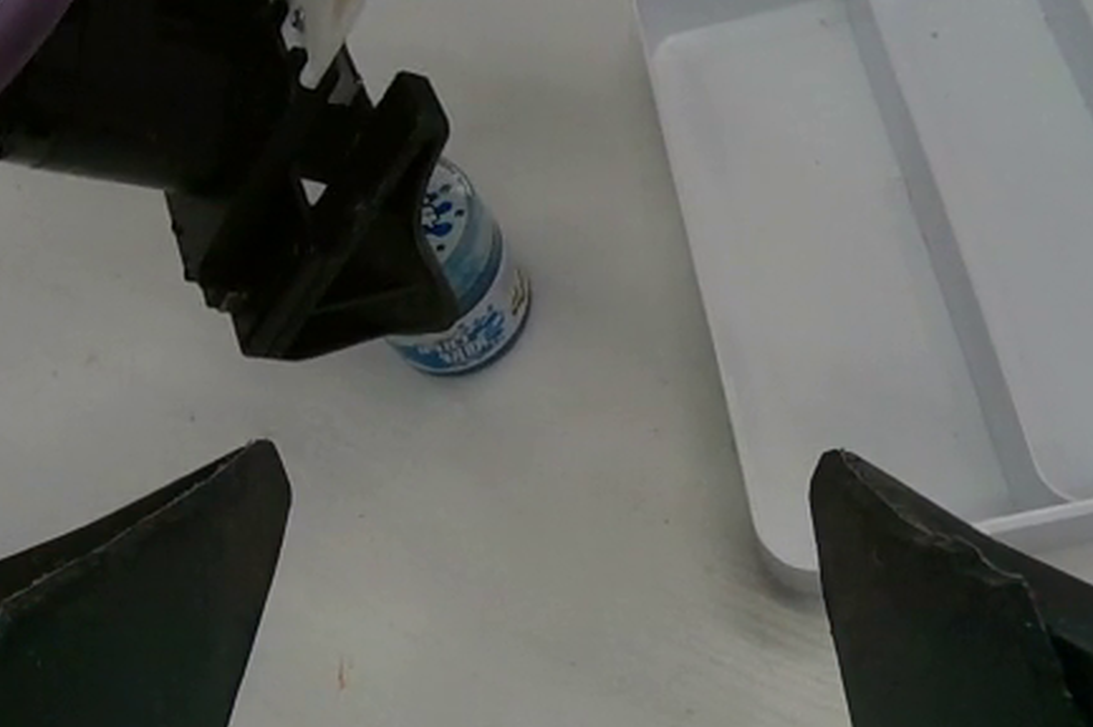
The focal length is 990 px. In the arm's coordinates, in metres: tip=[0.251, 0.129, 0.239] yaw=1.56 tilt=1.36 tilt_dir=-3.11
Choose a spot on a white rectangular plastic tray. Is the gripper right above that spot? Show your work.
White rectangular plastic tray: pixel (1038, 188)
Where the gripper would land: (698, 695)
Offset right in the image ≈ 0.147 m
Offset up in the image ≈ 0.190 m
Image right, in the arm's axes = (cos(yaw), sin(yaw)) = (cos(1.56), sin(1.56)) = (0.011, 1.000)
Image up, in the arm's axes = (-sin(yaw), cos(yaw)) = (-1.000, 0.011)
Move = offset right * image right + offset up * image up = 0.147 * (0.011, 1.000) + 0.190 * (-1.000, 0.011) = (-0.188, 0.149) m
Goal = tip + move = (0.251, 0.129) + (-0.188, 0.149) = (0.063, 0.278) m
Distance to move = sqrt((-0.188)^2 + 0.149^2) = 0.240 m
Lined up (within 0.02 m)? 0.240 >= 0.02, so no
